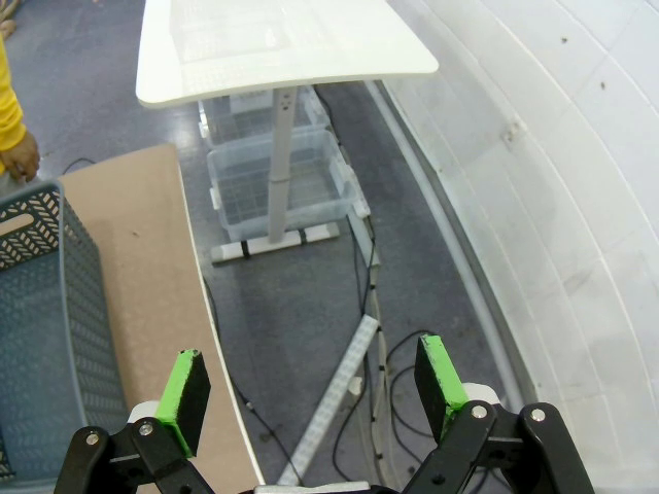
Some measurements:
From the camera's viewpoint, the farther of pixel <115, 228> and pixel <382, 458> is pixel <382, 458>.
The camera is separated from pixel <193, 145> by 1.58m.
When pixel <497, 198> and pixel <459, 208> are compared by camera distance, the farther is pixel <459, 208>.
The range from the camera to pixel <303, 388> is 1.24m.
